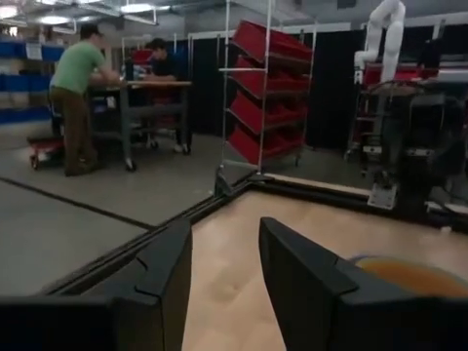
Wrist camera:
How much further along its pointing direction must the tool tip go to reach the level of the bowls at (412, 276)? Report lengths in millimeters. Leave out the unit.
203
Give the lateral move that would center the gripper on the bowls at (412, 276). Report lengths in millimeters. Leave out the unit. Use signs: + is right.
233
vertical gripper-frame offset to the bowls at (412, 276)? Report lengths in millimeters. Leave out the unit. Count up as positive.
-172
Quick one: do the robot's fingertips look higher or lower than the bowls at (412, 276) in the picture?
higher
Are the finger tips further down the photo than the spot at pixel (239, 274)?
no
